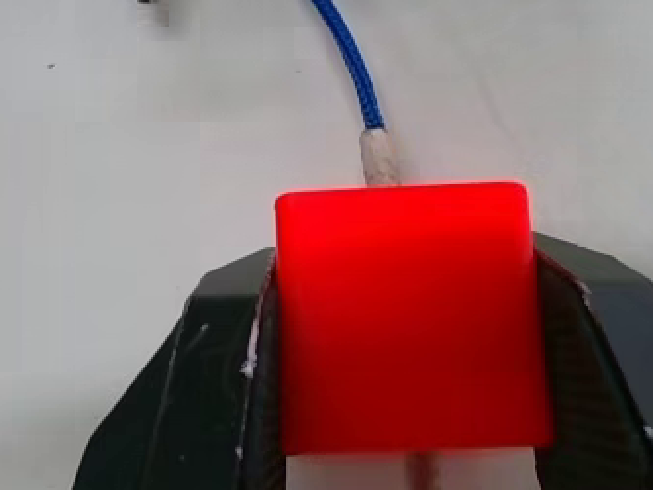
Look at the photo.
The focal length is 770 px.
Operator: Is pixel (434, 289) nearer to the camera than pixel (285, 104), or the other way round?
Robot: Pixel (434, 289)
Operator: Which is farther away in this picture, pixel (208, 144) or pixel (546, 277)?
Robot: Pixel (208, 144)
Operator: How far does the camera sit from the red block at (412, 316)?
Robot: 0.08 m
